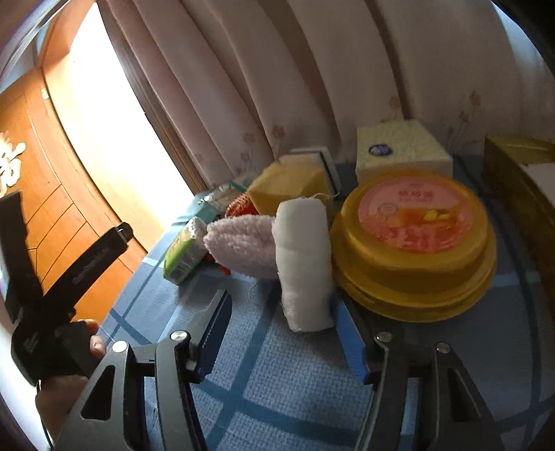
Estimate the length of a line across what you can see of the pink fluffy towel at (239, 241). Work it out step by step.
Actual span ≈ 4.3 cm
Endpoints: (238, 217), (241, 274)
Span in the image = √((241 − 238)² + (274 − 217)²) = 57 px
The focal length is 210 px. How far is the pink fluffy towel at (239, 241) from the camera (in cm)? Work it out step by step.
Depth = focal length × actual span / span in the image = 210 × 4.3 / 57 = 15.8 cm
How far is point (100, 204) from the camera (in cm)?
77.9
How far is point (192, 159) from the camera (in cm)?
41.7
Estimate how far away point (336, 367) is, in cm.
11.0
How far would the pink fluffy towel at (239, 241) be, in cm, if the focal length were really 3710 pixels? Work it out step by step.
Depth = focal length × actual span / span in the image = 3710 × 4.3 / 57 = 279.9 cm
